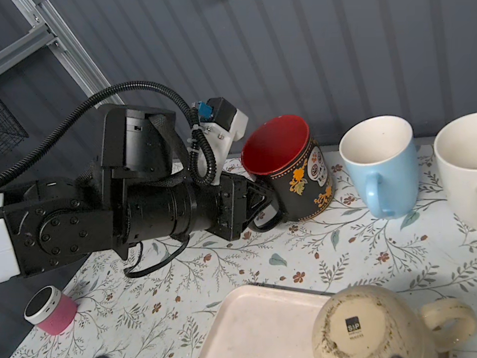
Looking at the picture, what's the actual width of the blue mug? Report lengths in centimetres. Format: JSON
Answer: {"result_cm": 7.5}
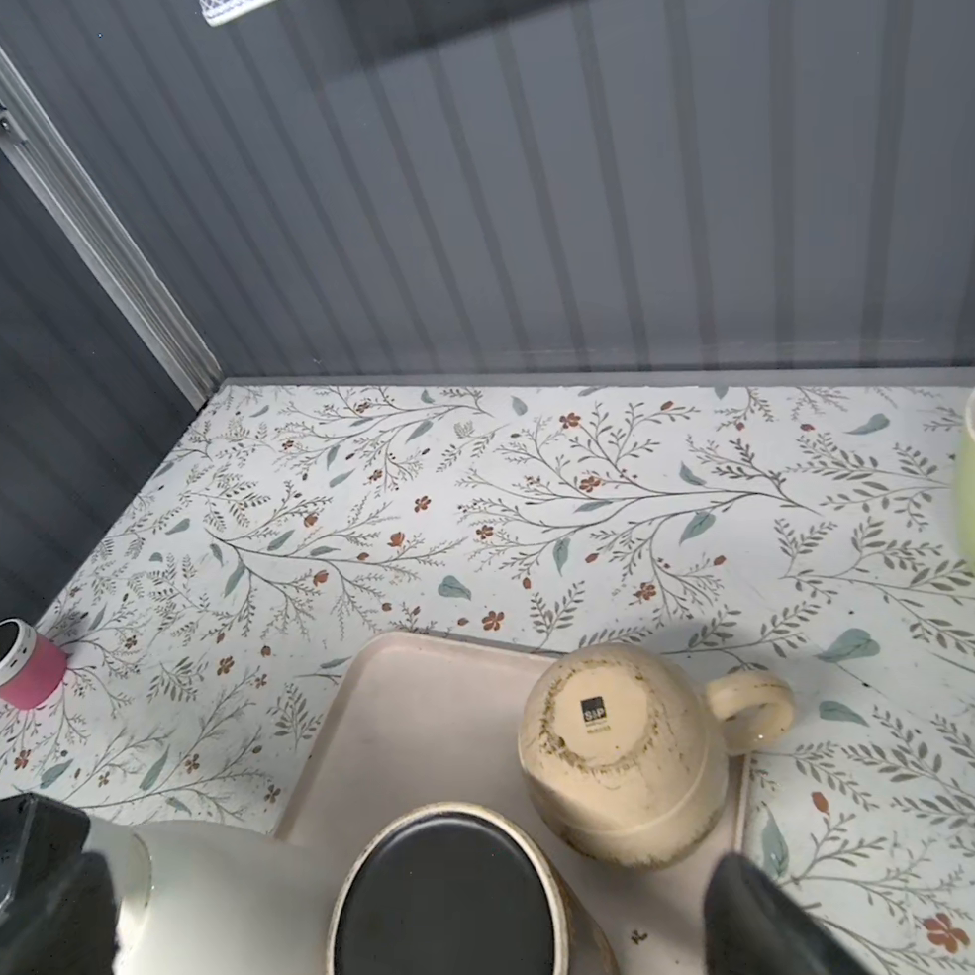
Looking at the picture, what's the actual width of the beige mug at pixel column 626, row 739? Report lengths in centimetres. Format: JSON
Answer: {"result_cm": 9.6}
